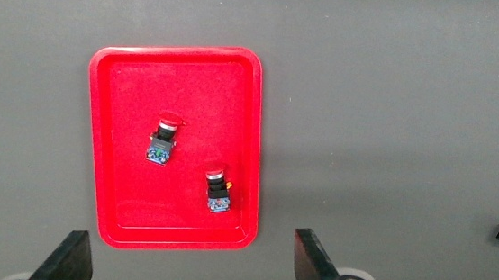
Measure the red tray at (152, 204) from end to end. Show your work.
True size ≈ 32.9 cm
Edge pixels: (175, 48), (175, 248)
Size in pixels = 248 - 48 = 200 px
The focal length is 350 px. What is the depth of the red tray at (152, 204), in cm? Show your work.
Distance from the camera = focal length * true size / size in pixels = 350 * 32.9 / 200 = 57.6 cm
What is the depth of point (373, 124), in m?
0.577
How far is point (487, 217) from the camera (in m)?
0.608
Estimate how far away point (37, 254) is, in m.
0.614
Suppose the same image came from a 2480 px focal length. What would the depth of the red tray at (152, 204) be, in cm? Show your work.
Distance from the camera = focal length * true size / size in pixels = 2480 * 32.9 / 200 = 408.0 cm
